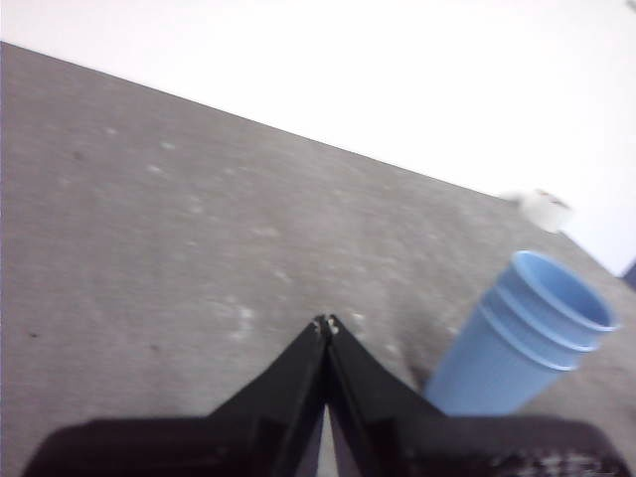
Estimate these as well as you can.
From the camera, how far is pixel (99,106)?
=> ~575 mm
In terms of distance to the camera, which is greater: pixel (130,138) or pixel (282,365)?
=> pixel (130,138)
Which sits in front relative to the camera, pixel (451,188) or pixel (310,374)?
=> pixel (310,374)
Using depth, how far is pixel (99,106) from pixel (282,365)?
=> ~585 mm
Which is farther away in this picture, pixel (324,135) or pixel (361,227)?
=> pixel (324,135)
